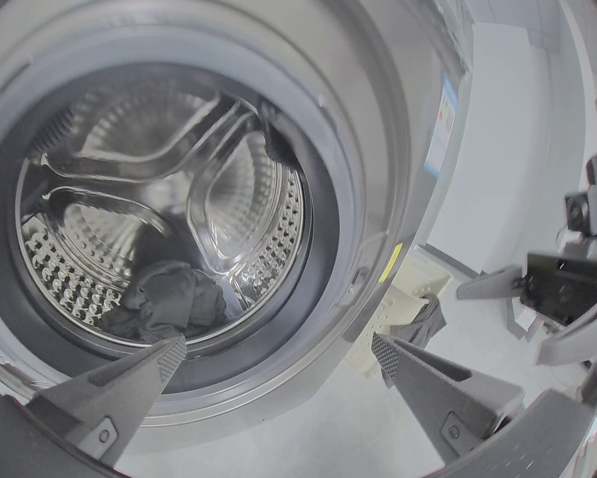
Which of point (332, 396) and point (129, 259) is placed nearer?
point (129, 259)

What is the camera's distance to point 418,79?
0.13 m

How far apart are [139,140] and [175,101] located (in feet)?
0.30

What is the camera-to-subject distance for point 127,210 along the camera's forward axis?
0.920ft

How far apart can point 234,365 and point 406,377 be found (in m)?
0.22

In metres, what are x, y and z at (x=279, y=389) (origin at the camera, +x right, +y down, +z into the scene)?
(-0.025, 0.250, 0.279)

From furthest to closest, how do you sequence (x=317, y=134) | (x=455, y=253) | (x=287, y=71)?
(x=455, y=253) → (x=317, y=134) → (x=287, y=71)

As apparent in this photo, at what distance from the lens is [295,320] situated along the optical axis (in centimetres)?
23.0

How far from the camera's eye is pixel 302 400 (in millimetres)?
413

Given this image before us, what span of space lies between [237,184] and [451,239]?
2.31 metres

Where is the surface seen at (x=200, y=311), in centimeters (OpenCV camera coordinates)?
(-16.5, 12.4, 29.9)

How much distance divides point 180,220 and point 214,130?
18.6cm

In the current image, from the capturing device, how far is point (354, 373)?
0.59 meters

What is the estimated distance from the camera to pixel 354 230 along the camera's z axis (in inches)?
7.05

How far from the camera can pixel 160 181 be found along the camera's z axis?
0.29 m

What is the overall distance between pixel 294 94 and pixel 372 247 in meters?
0.18

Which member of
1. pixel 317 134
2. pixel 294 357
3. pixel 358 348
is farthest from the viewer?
pixel 358 348

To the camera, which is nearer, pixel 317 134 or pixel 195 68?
pixel 195 68

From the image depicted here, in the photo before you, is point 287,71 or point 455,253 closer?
point 287,71

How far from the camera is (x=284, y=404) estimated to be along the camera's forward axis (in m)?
0.35

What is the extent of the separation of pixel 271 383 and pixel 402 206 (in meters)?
0.30

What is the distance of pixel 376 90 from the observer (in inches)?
4.80

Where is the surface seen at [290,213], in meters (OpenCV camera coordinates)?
(-0.016, -0.056, 0.428)
